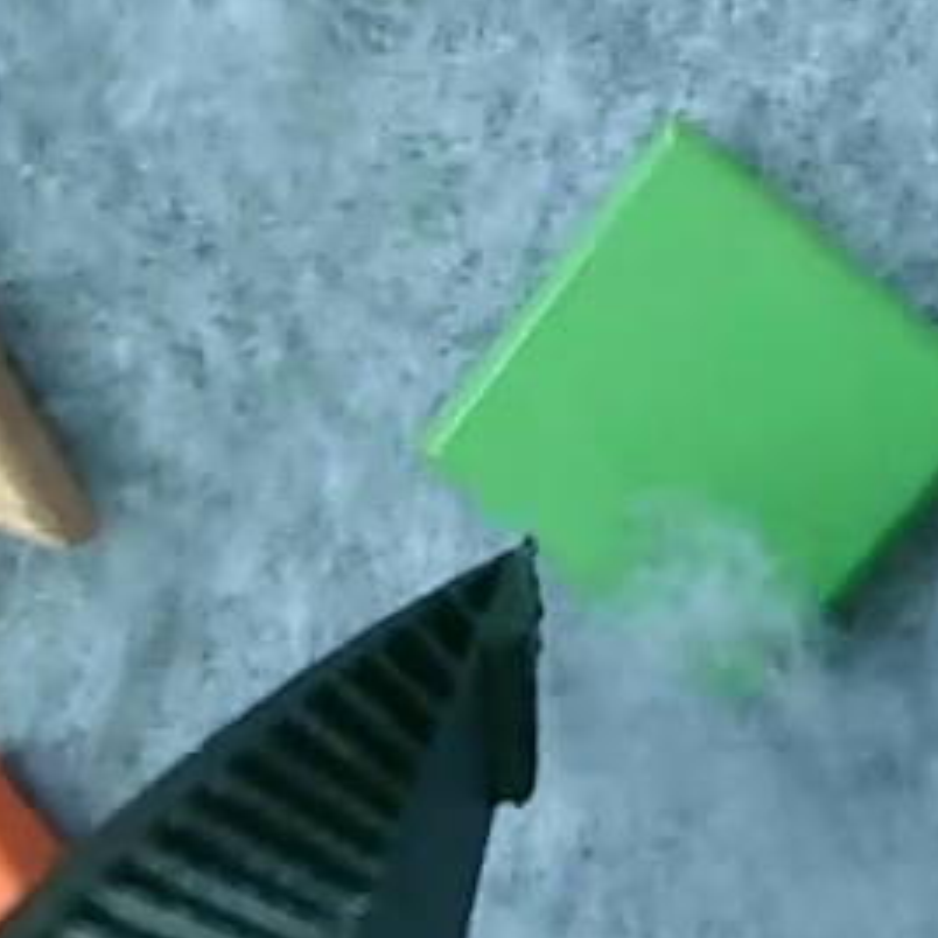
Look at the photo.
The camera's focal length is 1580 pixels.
Q1. Would rotating the camera to the left push the green square further from the centre of view?
A1. yes

Q2. If this picture were projected onto a screen, which side would the green square be on for the audience in front: left or right?
A2. right

